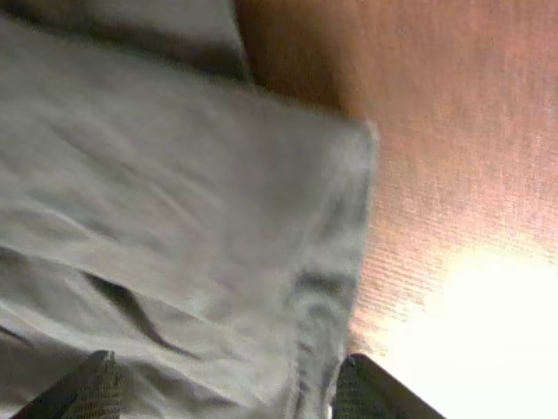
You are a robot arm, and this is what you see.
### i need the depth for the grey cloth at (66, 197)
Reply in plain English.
From where the picture was taken, the grey cloth at (66, 197) is about 6.9 inches away.

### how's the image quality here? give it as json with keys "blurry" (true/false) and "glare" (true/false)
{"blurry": true, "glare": true}

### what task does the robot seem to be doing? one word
folding

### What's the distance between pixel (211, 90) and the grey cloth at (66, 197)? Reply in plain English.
The estimated distance from the grey cloth at (66, 197) to pixel (211, 90) is 3.0 inches.

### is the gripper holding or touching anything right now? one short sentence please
its two dark fingertips are open at the bottom edge, right over or against the fabric, but it doesn't clearly have a grip on anything.

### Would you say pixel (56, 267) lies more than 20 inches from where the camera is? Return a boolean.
false

